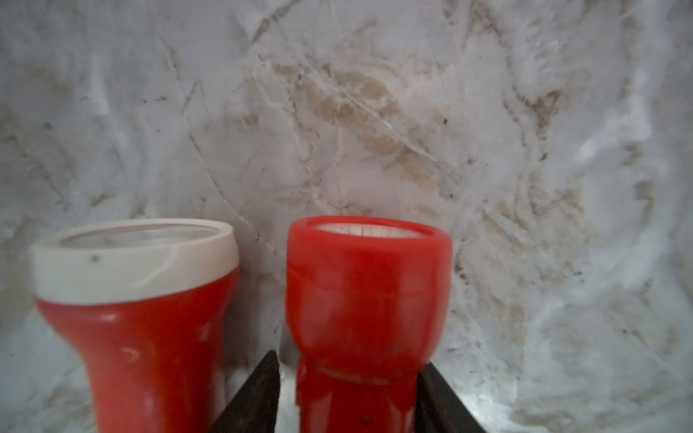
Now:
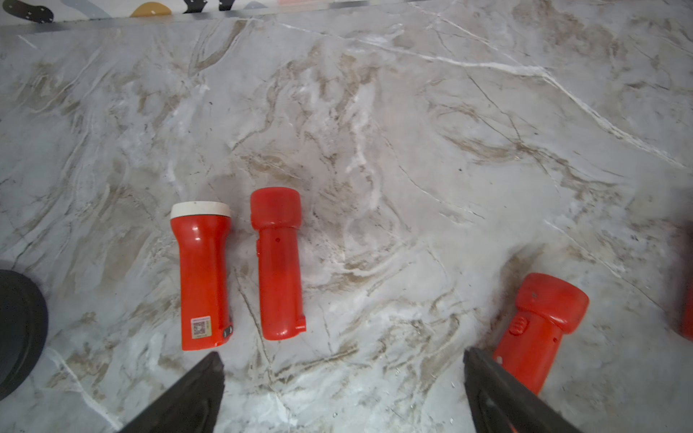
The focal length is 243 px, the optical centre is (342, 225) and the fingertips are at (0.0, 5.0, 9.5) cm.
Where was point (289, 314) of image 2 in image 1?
out of view
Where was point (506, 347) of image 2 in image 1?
out of view
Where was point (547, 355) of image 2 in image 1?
out of view
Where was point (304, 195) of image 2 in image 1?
[440, 211]
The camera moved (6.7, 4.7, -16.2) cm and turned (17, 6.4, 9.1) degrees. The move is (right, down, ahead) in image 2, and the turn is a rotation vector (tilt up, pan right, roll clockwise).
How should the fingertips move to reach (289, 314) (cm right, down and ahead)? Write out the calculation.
In image 1: out of view, so can't triangulate
Depth by eye ≈ 20.1 cm
Right of the camera ≈ -4.4 cm
Down from the camera ≈ 6.9 cm
From the fingertips = (right, down, depth) - fingertips = (-4.4, 6.9, 20.1) - (0.0, 5.0, 9.5) = (-4.4, 1.9, 10.6) cm
Between the fingers? no
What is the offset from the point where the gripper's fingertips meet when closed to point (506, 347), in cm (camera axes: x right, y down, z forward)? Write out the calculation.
In image 1: out of view, so can't triangulate
Depth by eye ≈ 20.4 cm
Right of the camera ≈ 13.8 cm
Down from the camera ≈ 9.6 cm
From the fingertips = (right, down, depth) - fingertips = (13.8, 9.6, 20.4) - (0.0, 5.0, 9.5) = (13.8, 4.6, 10.9) cm
Between the fingers? no
